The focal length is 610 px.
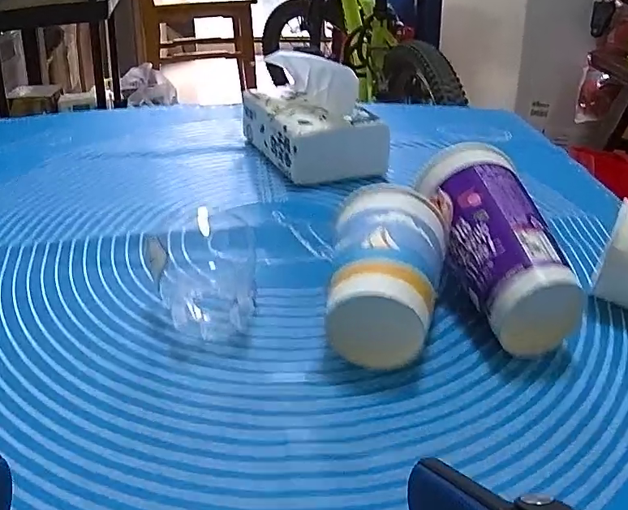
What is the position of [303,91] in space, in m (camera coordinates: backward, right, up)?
(-0.529, -0.006, 0.146)

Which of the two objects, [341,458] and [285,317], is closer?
[341,458]

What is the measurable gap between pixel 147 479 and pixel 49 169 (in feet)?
1.219

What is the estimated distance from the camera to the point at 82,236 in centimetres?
41.1

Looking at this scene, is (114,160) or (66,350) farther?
(114,160)

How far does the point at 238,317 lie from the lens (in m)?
0.337

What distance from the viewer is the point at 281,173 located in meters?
0.517

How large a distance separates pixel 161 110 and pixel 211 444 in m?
0.498

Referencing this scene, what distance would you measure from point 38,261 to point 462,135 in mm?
454

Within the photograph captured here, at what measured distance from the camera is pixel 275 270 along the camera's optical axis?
0.381 meters

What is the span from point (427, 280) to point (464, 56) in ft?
5.448

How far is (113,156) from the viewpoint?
21.37 inches

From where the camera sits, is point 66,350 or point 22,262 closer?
point 66,350

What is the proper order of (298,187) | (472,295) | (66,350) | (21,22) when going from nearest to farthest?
(66,350) < (472,295) < (298,187) < (21,22)

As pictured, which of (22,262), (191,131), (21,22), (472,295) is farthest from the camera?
(21,22)

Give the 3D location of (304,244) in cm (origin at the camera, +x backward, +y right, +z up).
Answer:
(-41.1, -0.6, 0.7)

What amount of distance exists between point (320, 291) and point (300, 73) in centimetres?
24.3

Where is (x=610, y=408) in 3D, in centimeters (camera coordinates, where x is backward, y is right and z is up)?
(-28.3, 15.8, -7.5)

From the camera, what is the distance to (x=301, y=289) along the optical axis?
0.365 meters

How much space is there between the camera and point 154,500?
225 mm

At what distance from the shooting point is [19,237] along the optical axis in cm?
40.6

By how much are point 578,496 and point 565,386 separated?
0.074 m

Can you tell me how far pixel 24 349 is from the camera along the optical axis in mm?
298
